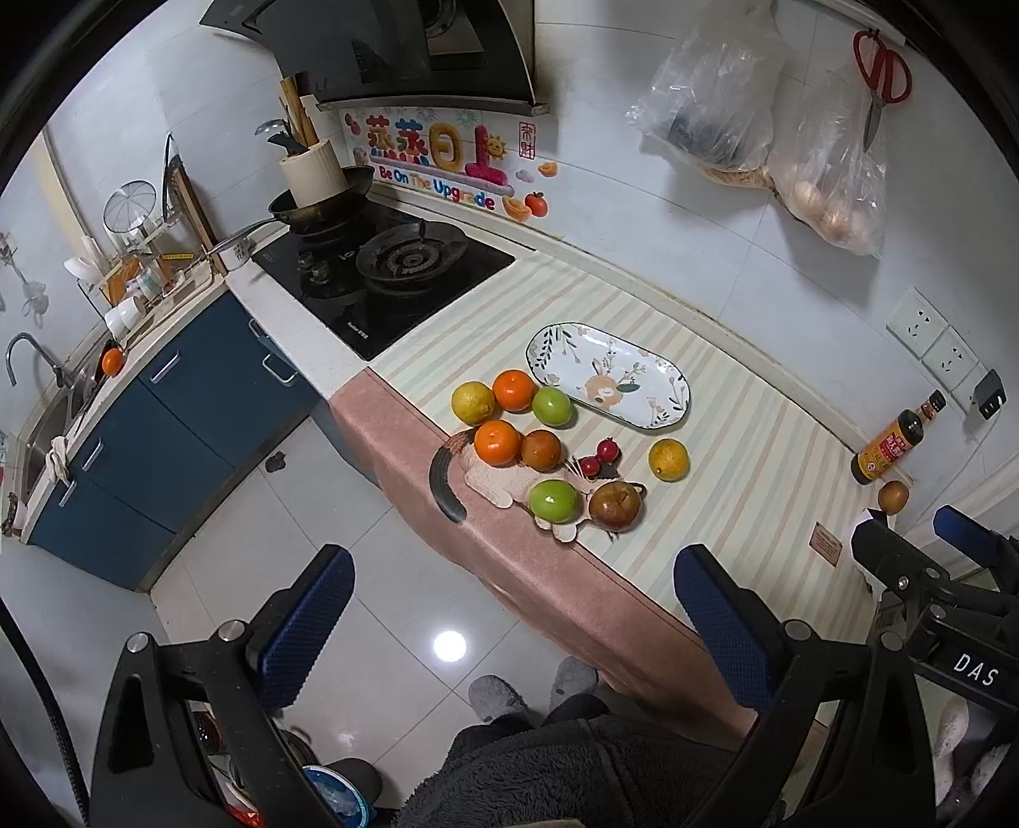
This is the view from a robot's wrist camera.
- Would a sticker reading 'bigger of the pair' be misplaced if it went on the green fruit at x=553, y=501 rather than the oval plate at x=610, y=375?
(A) yes (B) no
- (A) yes
- If you resized a life-size image of the oval plate at x=610, y=375 to match the actual dimensions of the green fruit at x=553, y=501, would you be enlarging it?
(A) yes (B) no
- (B) no
